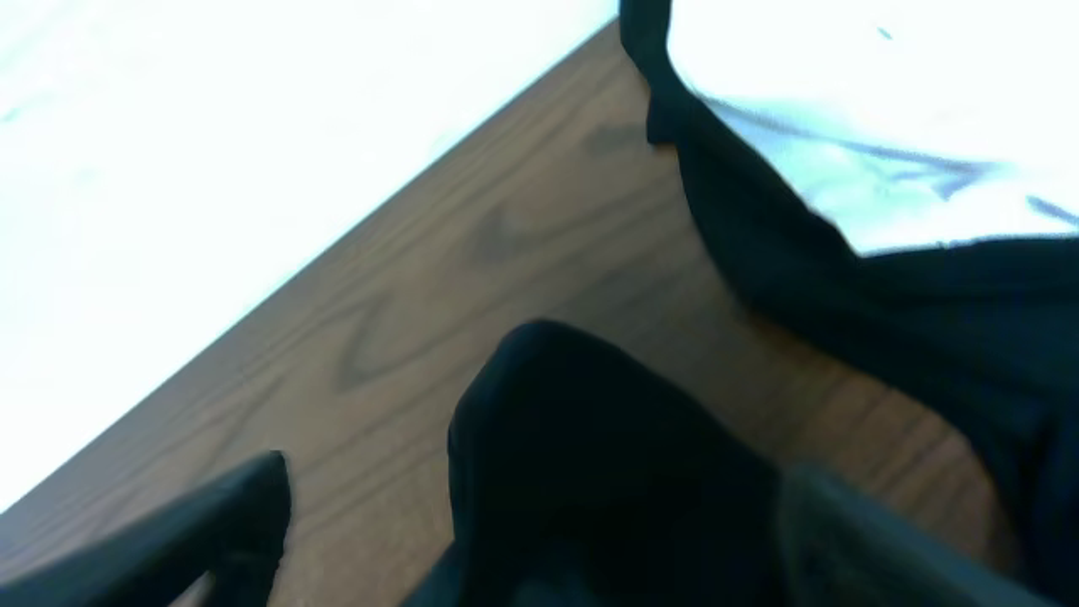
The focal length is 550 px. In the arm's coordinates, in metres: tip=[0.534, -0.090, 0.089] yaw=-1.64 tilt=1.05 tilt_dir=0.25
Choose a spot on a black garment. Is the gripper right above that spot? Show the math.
Black garment: at (950, 319)
Where the gripper would land: (684, 557)
Gap right in the image ≈ 0.083 m
Gap up in the image ≈ 0.051 m
Image right, in the arm's axes = (cos(yaw), sin(yaw)) = (cos(-1.64), sin(-1.64)) = (-0.069, -0.998)
Image up, in the arm's axes = (-sin(yaw), cos(yaw)) = (0.998, -0.069)
Move = gap right × image right + gap up × image up = 0.083 × (-0.069, -0.998) + 0.051 × (0.998, -0.069) = (0.045, -0.086) m
Goal = tip + move = (0.534, -0.090) + (0.045, -0.086) = (0.579, -0.176) m
Length of the move = √(0.045² + (-0.086)²) = 0.097 m
Lined up (within 0.02 m)? 0.097 ≥ 0.02, so no
